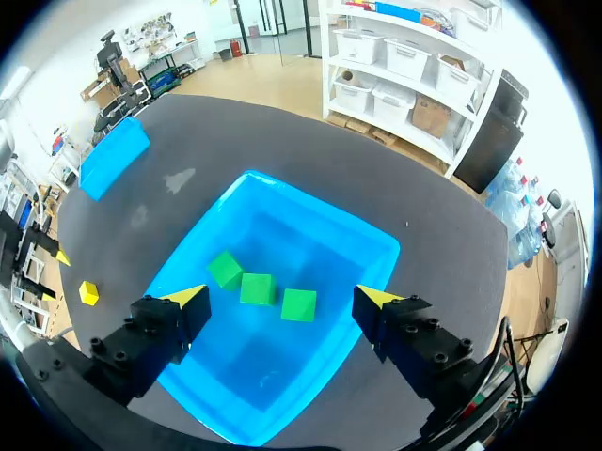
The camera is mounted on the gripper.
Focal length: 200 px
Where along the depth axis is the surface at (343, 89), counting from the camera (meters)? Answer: 1.172 m.
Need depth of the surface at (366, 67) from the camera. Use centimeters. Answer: 90.9 cm.
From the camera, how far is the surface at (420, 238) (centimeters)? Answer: 22.0 cm.
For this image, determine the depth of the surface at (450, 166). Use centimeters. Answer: 103.1 cm.
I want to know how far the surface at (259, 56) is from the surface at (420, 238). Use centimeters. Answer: 395.9 cm.
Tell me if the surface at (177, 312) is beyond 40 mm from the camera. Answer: Yes.
